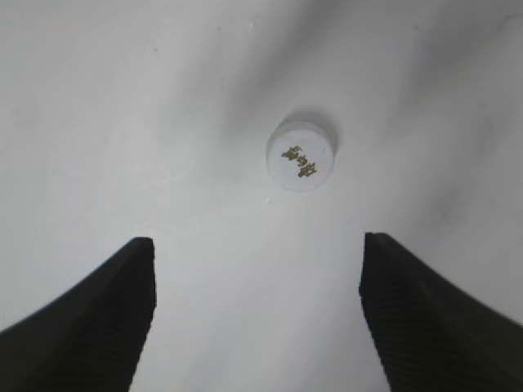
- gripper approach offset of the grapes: not visible
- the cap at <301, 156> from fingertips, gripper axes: right by 0.7 inches / up by 0.6 inches / forward by 2.0 inches
